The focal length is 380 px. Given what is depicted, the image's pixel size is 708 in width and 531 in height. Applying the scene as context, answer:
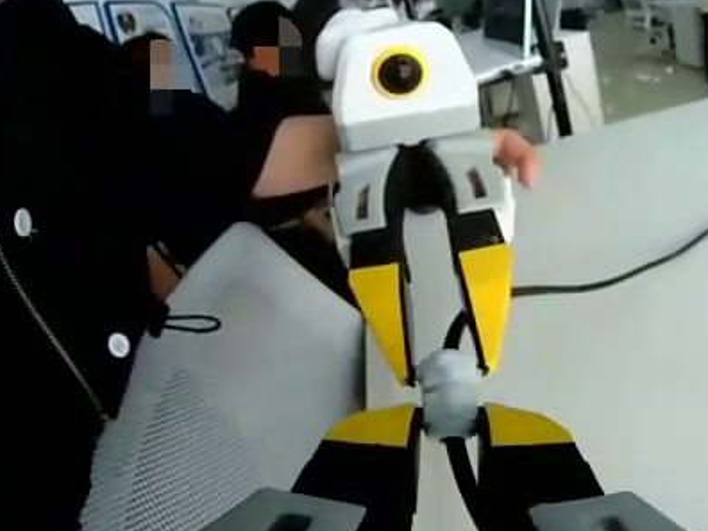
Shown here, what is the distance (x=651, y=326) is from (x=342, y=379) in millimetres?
280

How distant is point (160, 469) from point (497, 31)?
83.9 centimetres

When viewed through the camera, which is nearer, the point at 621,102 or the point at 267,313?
the point at 267,313

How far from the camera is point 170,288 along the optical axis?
0.29 meters

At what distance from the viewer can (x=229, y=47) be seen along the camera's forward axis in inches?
102.87

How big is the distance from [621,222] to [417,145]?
297 mm

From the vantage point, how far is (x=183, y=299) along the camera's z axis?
292 millimetres

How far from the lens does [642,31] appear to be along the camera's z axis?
2772mm

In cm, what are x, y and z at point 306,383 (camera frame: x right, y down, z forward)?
(-4.5, 10.6, 32.8)

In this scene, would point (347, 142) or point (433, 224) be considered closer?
point (347, 142)

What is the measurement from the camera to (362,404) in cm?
33.8

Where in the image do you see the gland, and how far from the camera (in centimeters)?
(449, 390), 10.9 centimeters

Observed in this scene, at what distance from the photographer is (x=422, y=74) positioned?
16.1cm

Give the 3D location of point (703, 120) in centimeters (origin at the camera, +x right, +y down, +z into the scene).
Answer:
(59.6, -24.1, 40.9)

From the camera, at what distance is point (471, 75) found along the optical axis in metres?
0.16

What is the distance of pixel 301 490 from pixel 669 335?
0.29 m

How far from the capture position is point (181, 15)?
2.05 meters

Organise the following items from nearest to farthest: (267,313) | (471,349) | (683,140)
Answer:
(471,349)
(267,313)
(683,140)
